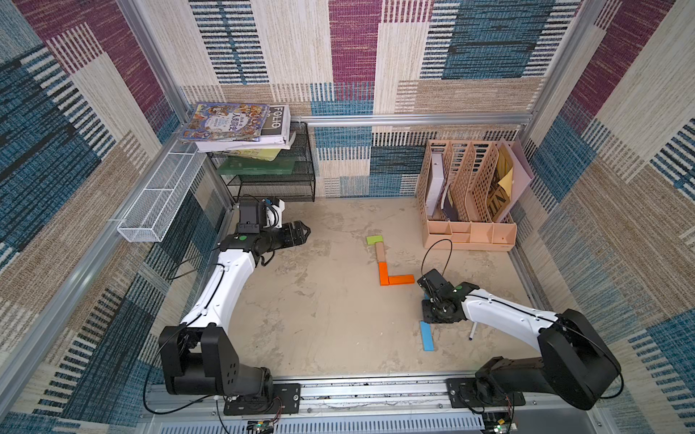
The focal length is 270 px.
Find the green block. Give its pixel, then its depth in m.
(371, 240), 1.074 m
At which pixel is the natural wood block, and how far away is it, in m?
(379, 245), 1.057 m
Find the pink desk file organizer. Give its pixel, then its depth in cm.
(467, 192), 122.7 cm
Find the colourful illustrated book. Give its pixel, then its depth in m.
(206, 120), 0.836 m
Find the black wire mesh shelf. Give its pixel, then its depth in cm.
(285, 173), 96.1 cm
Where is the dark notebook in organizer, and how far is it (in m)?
(452, 212), 1.125 m
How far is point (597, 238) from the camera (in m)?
0.739
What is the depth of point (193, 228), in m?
0.997
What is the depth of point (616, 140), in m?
0.675
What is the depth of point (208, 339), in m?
0.413
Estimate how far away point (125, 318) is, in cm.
69.3
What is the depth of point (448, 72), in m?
0.856
